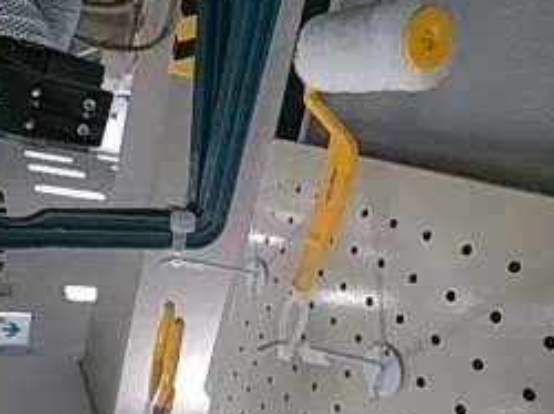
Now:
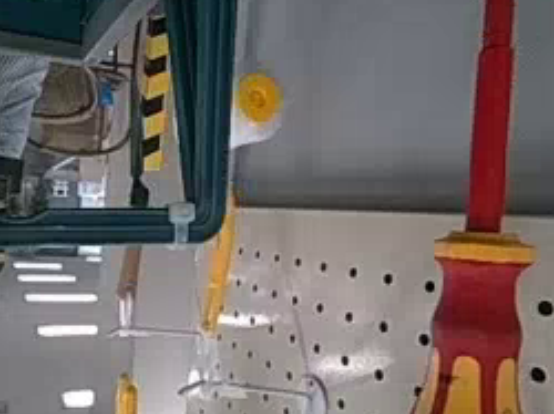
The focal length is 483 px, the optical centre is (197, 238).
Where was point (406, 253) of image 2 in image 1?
[546, 244]
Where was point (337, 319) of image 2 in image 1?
[435, 295]
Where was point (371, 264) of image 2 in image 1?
[493, 246]
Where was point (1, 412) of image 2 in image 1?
[5, 295]
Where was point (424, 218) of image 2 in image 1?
out of view
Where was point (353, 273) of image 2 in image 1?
[466, 251]
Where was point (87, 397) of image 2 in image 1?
[90, 293]
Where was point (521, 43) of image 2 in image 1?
out of view
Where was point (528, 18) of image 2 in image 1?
out of view
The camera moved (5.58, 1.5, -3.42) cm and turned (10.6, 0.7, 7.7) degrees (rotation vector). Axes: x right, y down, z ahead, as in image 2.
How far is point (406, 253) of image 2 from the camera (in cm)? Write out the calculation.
In image 1: (546, 244)
Lens distortion: small
Corrected for the turn = (546, 244) rotated by (-10.6, -0.7, -7.7) degrees = (544, 287)
Disparity in x = 544 - 406 = 138 px
Pixels from centre = 544 - 197 = 347 px
Depth = (focal length * move right - pixels from centre * move ahead) / disparity = (483 * 5.58 - 347 * (-3.42)) / 138 = (2695.14 - (-1186.74)) / 138 = 3881.88 / 138 = 28.1 cm
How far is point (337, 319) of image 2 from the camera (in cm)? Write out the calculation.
In image 1: (435, 295)
Lens distortion: small
Corrected for the turn = (435, 295) rotated by (-10.6, -0.7, -7.7) degrees = (447, 354)
Disparity in x = 447 - 337 = 110 px
Pixels from centre = 447 - 197 = 250 px
Depth = (focal length * move right - pixels from centre * move ahead) / disparity = (483 * 5.58 - 250 * (-3.42)) / 110 = (2695.14 - (-855)) / 110 = 3550.14 / 110 = 32.3 cm
